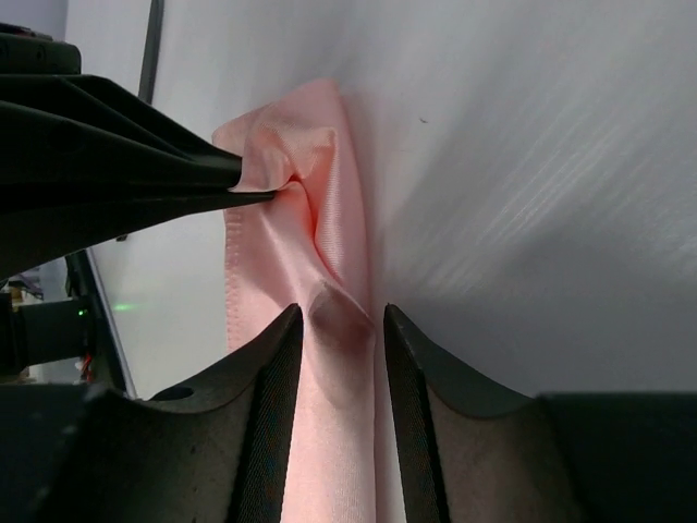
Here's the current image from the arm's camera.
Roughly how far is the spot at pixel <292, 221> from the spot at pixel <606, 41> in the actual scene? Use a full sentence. The real-world distance between the spot at pixel <292, 221> and the spot at pixel <606, 41> is approximately 11.1 cm.
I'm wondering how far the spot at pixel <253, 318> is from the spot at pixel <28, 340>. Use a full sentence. Measured in 3D, the distance from the spot at pixel <28, 340> to the spot at pixel <253, 318> is 35.2 cm.
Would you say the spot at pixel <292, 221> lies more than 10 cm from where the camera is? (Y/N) Y
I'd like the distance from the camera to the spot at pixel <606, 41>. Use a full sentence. The spot at pixel <606, 41> appears at a camera distance of 9.7 cm.
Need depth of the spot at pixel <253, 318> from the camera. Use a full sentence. The z-distance from the camera to the spot at pixel <253, 318> is 18.4 cm.
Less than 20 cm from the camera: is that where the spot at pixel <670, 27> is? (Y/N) Y
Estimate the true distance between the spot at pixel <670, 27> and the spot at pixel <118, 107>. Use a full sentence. The segment joining the spot at pixel <670, 27> and the spot at pixel <118, 107> has a length of 17.0 cm.
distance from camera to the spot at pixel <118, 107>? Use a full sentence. From where the picture was taken, the spot at pixel <118, 107> is about 15.9 cm away.
